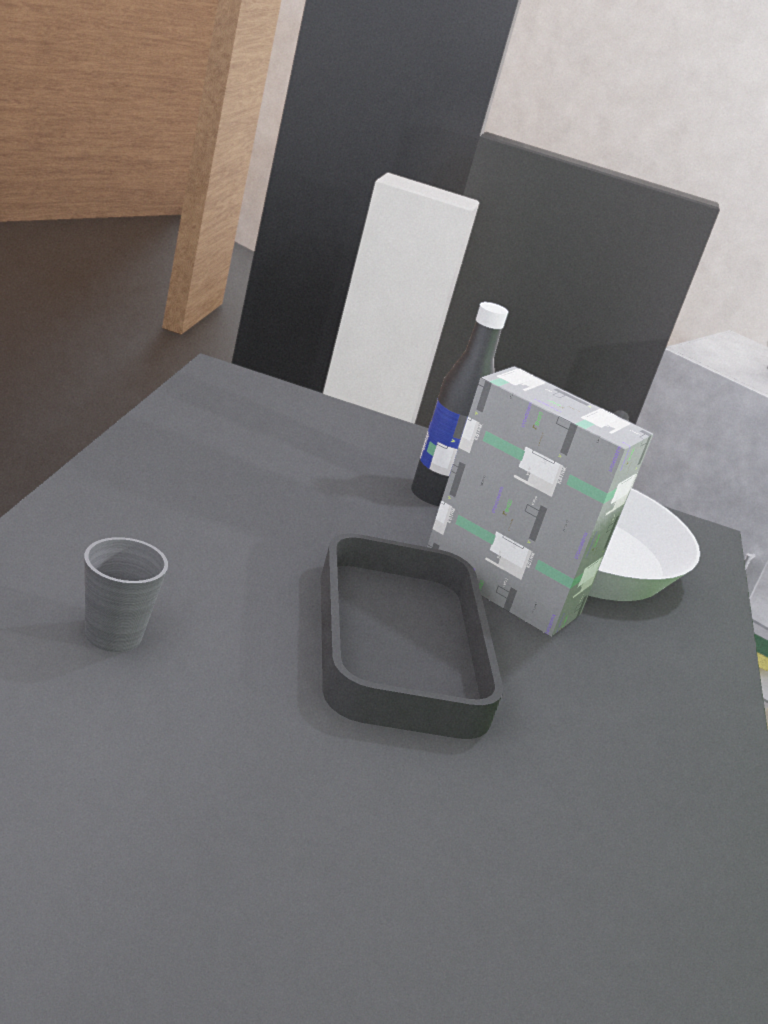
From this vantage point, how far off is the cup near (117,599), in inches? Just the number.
35.4

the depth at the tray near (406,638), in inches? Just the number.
41.4

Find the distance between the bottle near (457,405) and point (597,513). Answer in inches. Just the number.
10.0

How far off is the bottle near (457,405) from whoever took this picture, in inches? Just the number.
49.2

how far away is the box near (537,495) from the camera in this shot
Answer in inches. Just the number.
42.9

